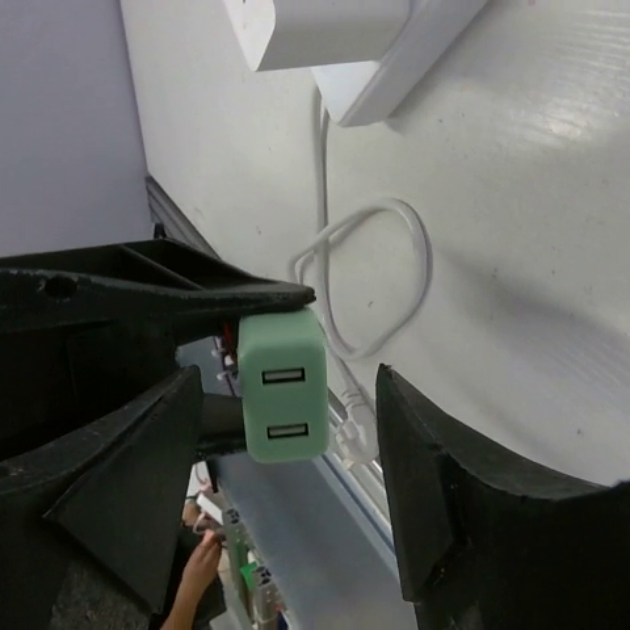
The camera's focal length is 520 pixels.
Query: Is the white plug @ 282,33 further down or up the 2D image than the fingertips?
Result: Up.
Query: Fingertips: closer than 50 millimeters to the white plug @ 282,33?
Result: No.
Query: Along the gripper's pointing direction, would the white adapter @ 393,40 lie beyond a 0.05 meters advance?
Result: Yes.
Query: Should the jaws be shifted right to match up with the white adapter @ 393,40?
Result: Yes.
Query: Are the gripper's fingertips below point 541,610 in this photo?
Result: No.
